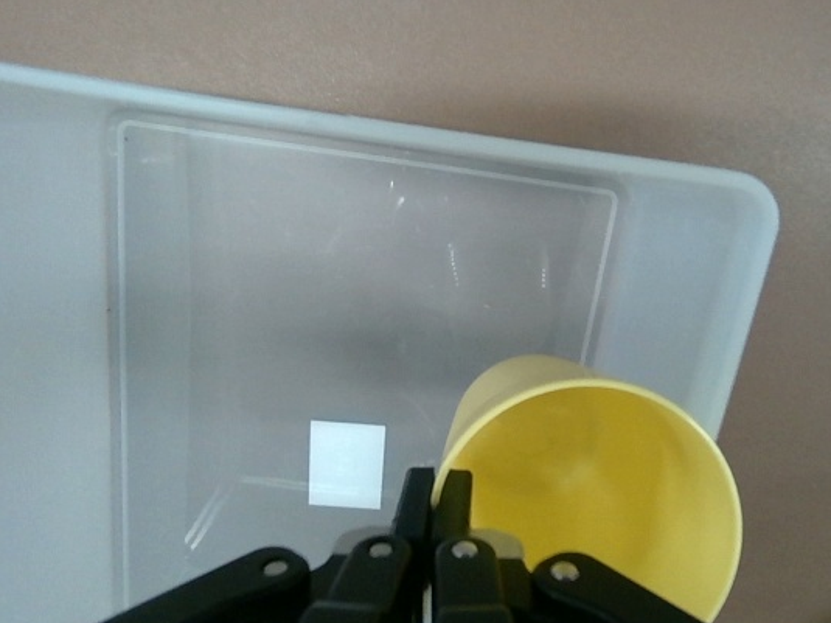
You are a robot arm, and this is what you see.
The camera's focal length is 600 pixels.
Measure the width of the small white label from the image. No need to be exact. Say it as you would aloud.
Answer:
Thirty-six millimetres
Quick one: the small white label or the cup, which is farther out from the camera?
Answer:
The small white label
